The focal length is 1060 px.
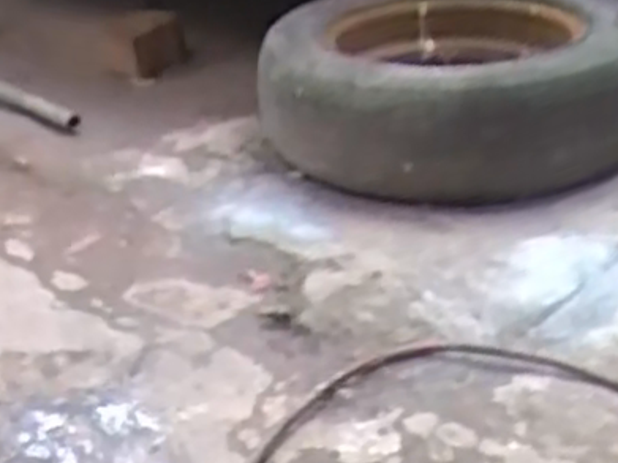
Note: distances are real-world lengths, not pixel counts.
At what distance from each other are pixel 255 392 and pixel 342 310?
0.456 feet

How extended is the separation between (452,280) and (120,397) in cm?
41.2

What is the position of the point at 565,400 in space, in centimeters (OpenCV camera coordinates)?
(26.1, 17.3, 107.5)

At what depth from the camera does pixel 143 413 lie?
43.69 inches

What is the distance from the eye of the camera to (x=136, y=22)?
212.4cm

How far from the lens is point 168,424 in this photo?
1091 mm

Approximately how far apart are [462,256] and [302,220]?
0.258 meters

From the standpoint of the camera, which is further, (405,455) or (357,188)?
(357,188)

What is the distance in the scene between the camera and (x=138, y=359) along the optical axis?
1191 mm

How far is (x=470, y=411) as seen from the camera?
106.6 centimetres

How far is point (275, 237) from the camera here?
4.699ft

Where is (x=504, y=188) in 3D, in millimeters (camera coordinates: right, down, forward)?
(269, -58, 1462)

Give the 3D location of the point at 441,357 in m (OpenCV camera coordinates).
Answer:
(0.143, 0.136, 1.136)

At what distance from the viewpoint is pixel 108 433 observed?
1088 mm

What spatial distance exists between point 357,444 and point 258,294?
0.335 m

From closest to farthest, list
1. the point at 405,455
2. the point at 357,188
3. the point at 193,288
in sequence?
the point at 405,455
the point at 193,288
the point at 357,188

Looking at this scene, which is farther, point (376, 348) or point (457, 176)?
point (457, 176)

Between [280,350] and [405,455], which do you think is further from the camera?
[280,350]

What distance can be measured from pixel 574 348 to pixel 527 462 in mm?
211

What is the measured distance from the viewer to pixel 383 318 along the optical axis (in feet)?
3.859

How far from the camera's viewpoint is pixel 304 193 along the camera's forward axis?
150.1 centimetres

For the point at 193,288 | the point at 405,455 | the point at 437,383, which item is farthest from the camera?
the point at 193,288

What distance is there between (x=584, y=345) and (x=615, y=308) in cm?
7.7
